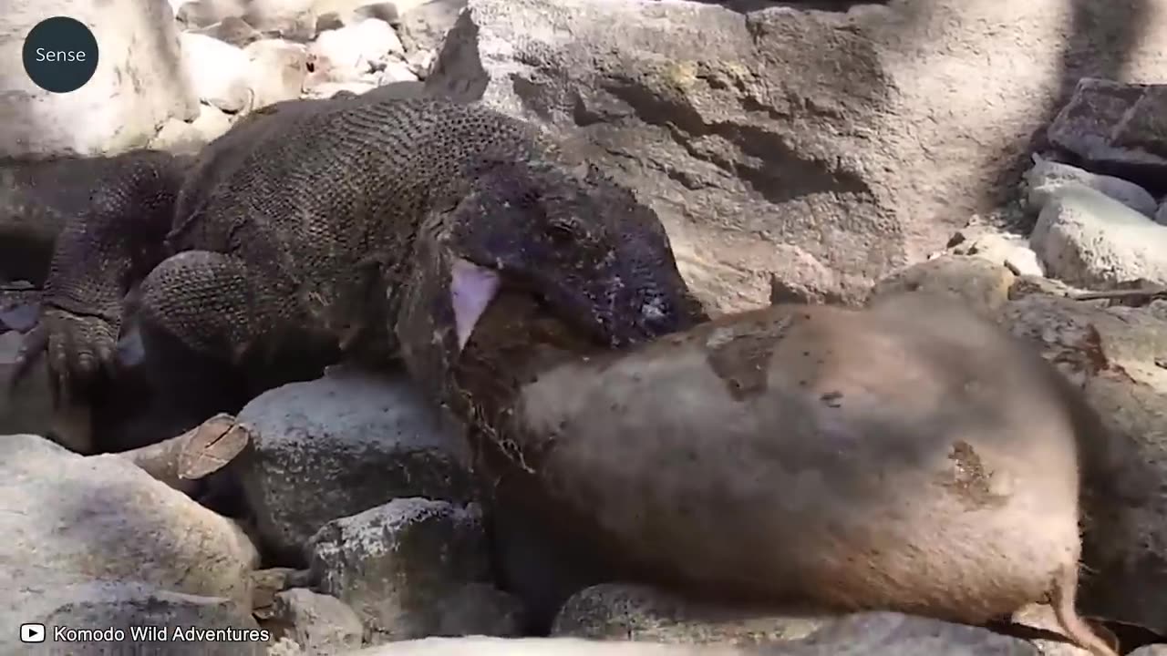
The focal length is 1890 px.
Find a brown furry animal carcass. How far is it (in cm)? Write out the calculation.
Location: (794, 451)
Edge pixels: (420, 374), (1074, 503)
Size in the image = √((1074 - 420)² + (503 - 374)²) = 667 px
Real size ≈ 54.9 cm
Distance = focal length × real size / size in the image = 1890 × 54.9 / 667 = 155.6 cm
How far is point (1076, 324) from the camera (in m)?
1.710
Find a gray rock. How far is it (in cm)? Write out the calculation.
Location: (672, 619)
Edge pixels: (561, 609), (824, 623)
Size in the image = √((824 - 561)² + (623 - 609)²) = 263 px
Real size ≈ 22.0 cm
Distance = focal length × real size / size in the image = 1890 × 22.0 / 263 = 158.1 cm
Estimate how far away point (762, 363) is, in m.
1.593
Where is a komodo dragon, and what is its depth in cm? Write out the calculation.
Location: (350, 236)
Edge pixels: (51, 269), (654, 212)
Size in the image = √((654 - 51)² + (269 - 212)²) = 606 px
Real size ≈ 72.1 cm
Distance = focal length × real size / size in the image = 1890 × 72.1 / 606 = 224.9 cm
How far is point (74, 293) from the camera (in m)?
2.603
